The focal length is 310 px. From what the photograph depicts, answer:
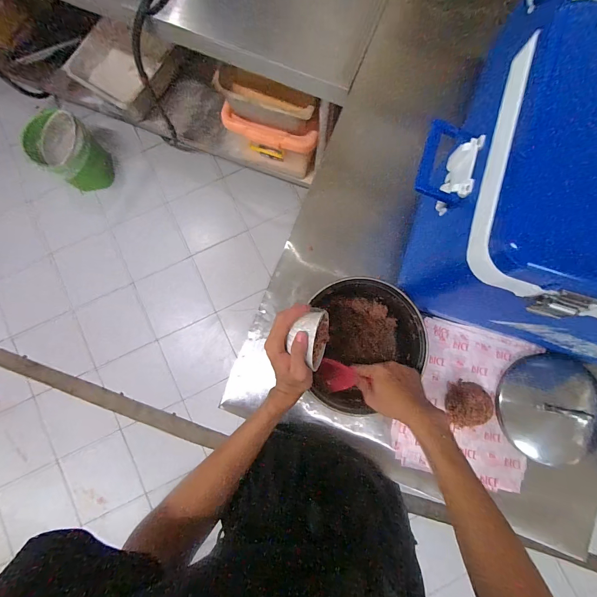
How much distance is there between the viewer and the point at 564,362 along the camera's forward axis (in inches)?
27.24

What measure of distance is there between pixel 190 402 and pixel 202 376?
13.0cm

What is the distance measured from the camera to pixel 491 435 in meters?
0.646

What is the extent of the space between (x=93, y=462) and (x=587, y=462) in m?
1.749

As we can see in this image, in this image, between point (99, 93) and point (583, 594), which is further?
point (583, 594)

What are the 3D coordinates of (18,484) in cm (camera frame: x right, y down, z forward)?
(-121.3, 80.4, 132.4)

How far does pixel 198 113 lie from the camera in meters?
1.392

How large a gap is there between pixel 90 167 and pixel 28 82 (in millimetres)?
545

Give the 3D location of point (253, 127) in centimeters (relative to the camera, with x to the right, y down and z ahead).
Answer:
(-16.3, -62.1, 112.2)

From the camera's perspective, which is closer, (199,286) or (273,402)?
(273,402)

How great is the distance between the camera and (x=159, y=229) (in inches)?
63.95

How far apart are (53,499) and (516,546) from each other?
1761 mm

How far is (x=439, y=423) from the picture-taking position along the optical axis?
0.425m

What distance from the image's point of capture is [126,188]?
153.0 cm

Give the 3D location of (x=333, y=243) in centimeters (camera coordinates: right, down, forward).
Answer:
(8.2, -12.9, 71.4)

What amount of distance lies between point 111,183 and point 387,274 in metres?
1.466

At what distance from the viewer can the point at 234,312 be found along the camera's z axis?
1445 millimetres

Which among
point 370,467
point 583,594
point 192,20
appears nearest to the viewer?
point 370,467

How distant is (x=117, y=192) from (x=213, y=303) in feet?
2.410

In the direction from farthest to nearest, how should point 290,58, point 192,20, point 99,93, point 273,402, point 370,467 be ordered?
point 99,93 > point 290,58 > point 192,20 > point 370,467 > point 273,402

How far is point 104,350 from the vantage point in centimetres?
146.3

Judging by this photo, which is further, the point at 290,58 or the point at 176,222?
the point at 176,222

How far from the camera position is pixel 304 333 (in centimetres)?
43.8
